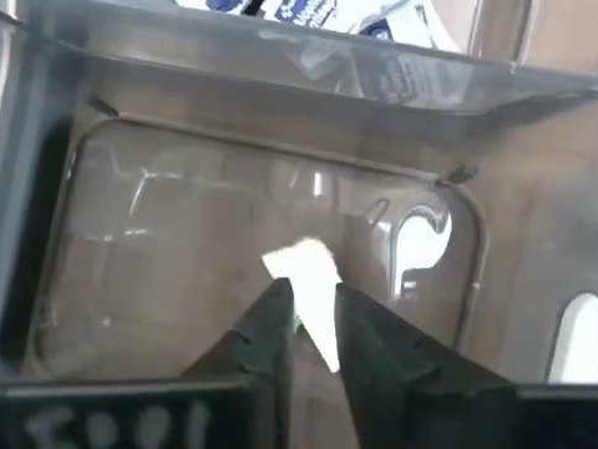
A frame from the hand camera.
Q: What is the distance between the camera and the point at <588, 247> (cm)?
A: 15 centimeters
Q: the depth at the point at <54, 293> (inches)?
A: 7 inches
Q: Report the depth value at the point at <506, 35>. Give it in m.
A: 0.16 meters
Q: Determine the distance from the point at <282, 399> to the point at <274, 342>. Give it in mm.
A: 10 millimeters
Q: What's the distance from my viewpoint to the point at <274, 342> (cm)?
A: 7 centimeters
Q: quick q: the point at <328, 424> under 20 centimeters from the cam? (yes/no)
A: yes
